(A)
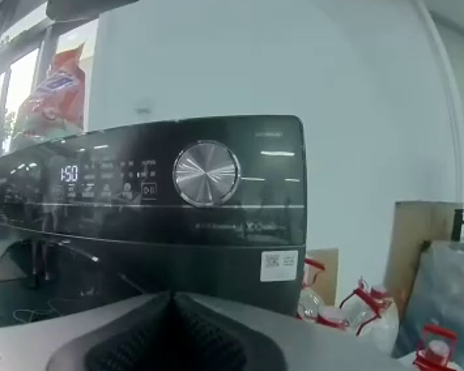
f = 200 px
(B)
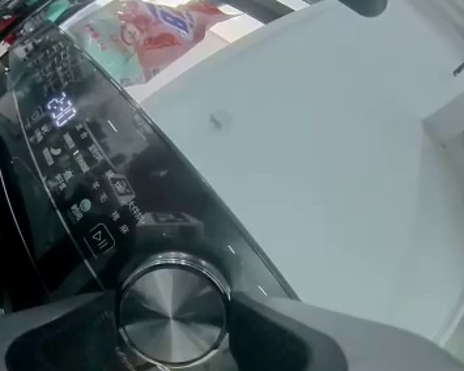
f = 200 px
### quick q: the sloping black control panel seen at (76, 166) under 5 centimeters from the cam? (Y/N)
N

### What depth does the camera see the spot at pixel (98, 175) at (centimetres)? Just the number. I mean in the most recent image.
11.5

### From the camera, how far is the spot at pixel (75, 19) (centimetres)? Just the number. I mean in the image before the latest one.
135.4

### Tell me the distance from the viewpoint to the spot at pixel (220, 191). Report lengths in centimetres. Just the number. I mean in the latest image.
101.0

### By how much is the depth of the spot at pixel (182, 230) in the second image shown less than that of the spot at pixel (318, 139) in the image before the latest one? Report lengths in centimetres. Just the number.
93.8

